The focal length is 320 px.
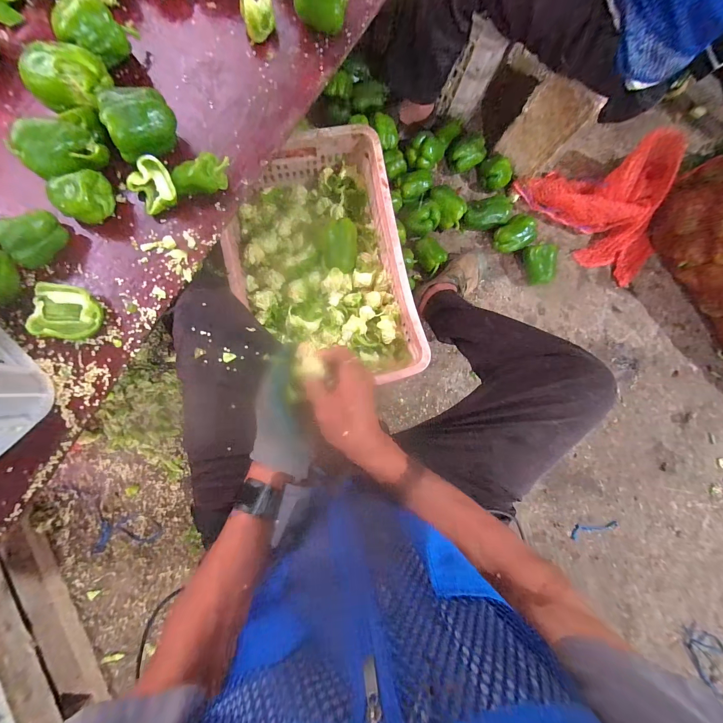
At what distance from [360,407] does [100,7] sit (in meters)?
0.705

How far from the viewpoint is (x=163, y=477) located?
800 millimetres

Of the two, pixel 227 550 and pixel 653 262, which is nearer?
pixel 227 550

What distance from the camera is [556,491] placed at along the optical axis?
91.3 cm

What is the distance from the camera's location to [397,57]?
69.5 cm

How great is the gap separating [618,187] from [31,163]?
1.303 meters

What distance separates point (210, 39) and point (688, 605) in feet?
5.895

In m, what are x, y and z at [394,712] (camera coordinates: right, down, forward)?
(0.019, 0.205, 0.184)

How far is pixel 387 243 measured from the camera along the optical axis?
665mm

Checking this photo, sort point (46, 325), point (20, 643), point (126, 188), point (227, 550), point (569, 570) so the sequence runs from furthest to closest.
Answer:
point (569, 570) → point (20, 643) → point (126, 188) → point (46, 325) → point (227, 550)

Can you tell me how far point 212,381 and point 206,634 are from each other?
0.298 m

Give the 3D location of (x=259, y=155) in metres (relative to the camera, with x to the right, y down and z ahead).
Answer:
(-0.173, -0.349, 0.535)

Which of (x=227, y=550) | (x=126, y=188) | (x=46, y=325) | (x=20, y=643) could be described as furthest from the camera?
(x=20, y=643)

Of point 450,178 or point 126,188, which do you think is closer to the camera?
point 126,188

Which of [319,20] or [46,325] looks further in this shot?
[319,20]

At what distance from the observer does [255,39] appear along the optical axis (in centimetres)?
55.5

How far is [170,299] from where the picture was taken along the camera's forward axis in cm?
50.2

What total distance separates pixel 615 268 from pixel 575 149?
416 millimetres

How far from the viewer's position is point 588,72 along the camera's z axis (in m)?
0.663

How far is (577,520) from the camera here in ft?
2.987

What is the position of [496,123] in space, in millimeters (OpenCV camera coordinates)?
(452, -798, 1056)

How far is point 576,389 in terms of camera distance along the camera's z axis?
471 mm

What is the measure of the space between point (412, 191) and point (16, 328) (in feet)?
2.901
